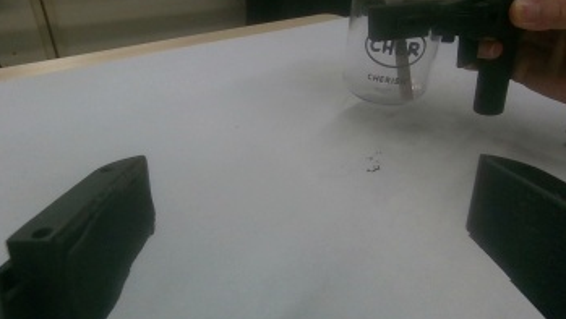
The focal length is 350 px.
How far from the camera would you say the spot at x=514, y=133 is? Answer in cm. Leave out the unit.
32.3
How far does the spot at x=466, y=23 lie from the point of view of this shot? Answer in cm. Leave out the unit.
22.5
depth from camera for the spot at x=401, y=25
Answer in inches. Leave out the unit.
9.1
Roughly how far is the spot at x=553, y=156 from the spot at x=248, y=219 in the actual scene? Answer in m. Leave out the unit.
0.265
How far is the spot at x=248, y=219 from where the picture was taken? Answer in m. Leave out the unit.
0.210
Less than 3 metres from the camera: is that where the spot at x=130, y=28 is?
Yes
